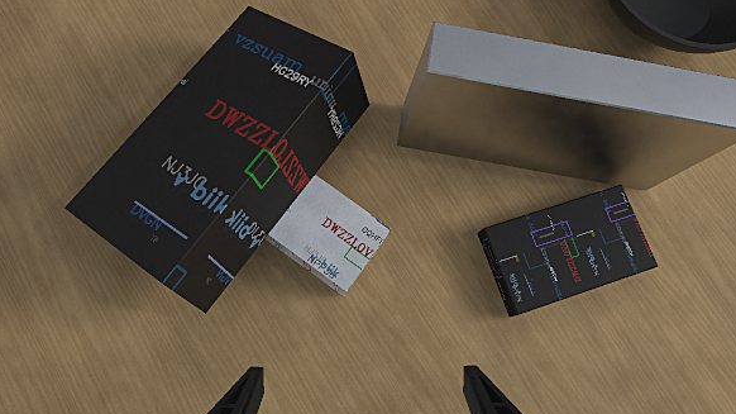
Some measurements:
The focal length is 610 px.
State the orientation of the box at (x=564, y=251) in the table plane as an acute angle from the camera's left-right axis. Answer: 19 deg
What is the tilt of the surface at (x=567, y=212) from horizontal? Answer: 0 deg
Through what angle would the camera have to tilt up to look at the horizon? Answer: 74 deg
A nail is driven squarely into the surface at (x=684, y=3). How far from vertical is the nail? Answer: 0 deg
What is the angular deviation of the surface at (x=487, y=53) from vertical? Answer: 90 deg
